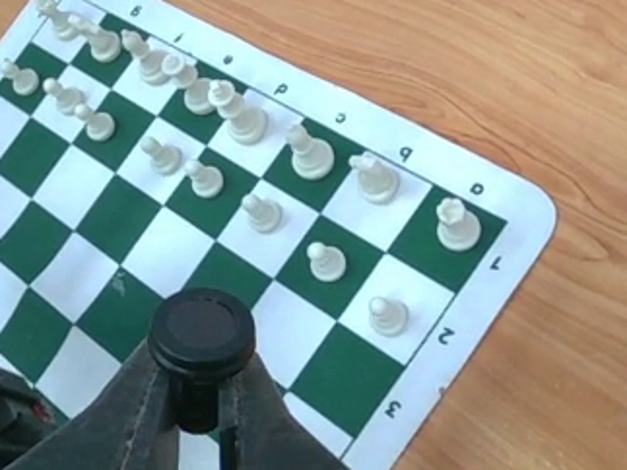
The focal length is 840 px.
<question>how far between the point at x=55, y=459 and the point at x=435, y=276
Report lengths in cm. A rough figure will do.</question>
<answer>28 cm</answer>
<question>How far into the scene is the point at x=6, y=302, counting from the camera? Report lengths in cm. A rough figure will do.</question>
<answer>42 cm</answer>
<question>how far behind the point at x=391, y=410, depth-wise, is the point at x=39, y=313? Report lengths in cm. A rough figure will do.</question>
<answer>7 cm</answer>
